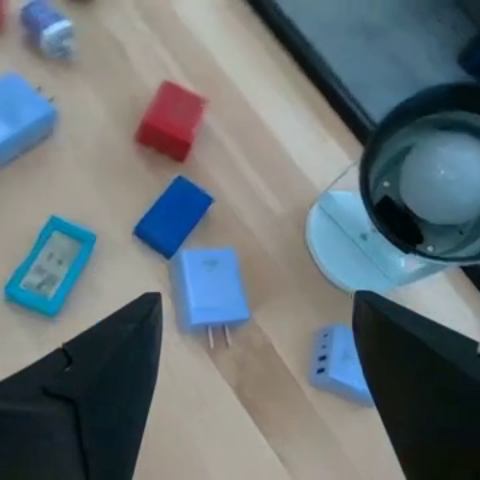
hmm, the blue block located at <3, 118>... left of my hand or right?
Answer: left
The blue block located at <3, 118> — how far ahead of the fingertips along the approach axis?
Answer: around 21.1 centimetres
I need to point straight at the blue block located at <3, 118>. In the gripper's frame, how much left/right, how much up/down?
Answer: left: 16.2 centimetres and up: 2.8 centimetres
